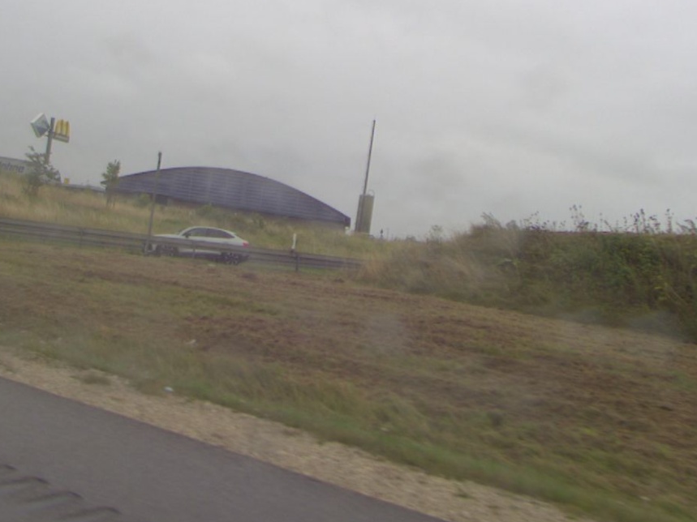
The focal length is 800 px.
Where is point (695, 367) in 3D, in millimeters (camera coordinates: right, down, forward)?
(5854, 1729, 14099)

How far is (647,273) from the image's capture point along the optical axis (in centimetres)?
2376

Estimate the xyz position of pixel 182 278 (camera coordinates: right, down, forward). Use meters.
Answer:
(-4.18, 0.42, 19.91)

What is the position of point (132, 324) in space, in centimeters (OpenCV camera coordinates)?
(-323, 91, 1177)

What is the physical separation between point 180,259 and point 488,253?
10228 mm

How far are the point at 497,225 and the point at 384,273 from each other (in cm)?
415

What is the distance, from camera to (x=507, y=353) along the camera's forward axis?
13.1m

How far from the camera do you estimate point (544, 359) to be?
12.7m

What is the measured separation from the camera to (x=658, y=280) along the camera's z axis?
23.2 metres

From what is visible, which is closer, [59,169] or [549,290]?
[549,290]

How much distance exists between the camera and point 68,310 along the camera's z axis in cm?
1235

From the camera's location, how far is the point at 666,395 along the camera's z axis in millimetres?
10370

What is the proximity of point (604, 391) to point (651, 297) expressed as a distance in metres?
13.6

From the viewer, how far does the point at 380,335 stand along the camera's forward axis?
1363 cm

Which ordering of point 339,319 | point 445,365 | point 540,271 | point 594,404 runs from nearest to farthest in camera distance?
point 594,404 → point 445,365 → point 339,319 → point 540,271

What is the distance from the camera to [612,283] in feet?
77.4

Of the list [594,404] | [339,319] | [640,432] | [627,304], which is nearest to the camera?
[640,432]

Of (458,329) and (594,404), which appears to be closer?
(594,404)

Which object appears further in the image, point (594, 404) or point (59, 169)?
point (59, 169)

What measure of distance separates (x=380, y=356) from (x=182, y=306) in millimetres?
4097

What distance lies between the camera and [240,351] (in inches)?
427

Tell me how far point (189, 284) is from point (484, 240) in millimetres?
12247

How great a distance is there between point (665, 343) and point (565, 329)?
8.21 ft
